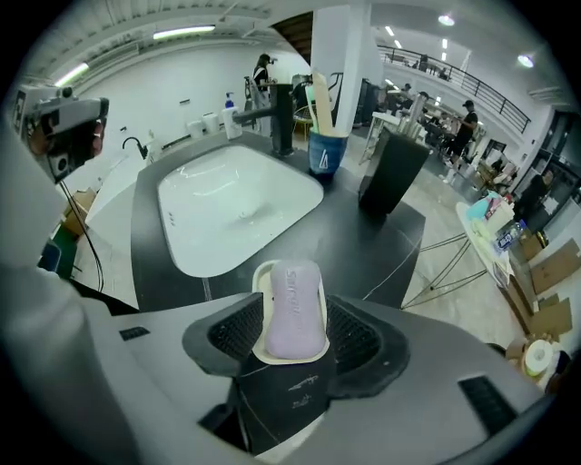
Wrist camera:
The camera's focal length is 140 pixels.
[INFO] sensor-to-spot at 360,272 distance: 17 cm
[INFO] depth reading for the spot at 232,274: 16 cm
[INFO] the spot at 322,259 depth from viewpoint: 18 cm
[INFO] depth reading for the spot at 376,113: 137 cm
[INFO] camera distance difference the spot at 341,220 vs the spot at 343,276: 5 cm
